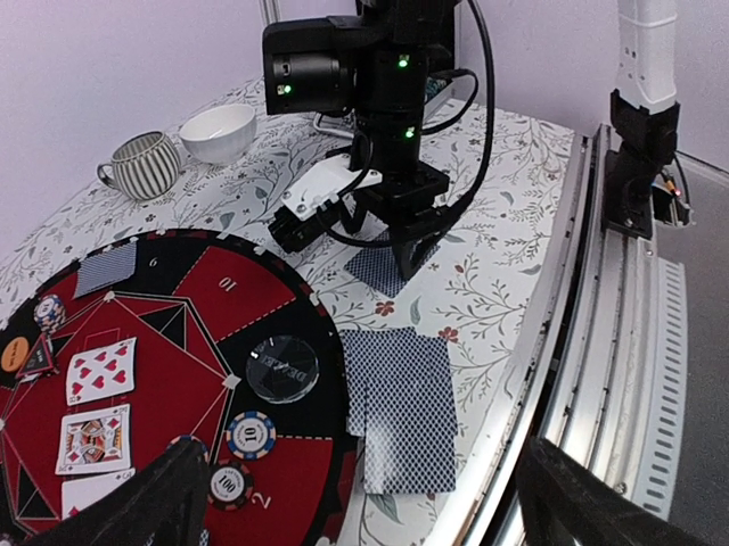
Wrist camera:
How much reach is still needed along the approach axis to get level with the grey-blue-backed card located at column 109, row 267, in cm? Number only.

30.2

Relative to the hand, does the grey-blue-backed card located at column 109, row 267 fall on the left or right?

left

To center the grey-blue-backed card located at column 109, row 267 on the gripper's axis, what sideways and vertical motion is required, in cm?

left 30.6, then down 8.7

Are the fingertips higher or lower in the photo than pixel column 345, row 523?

higher

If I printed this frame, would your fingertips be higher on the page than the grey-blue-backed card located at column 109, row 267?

no

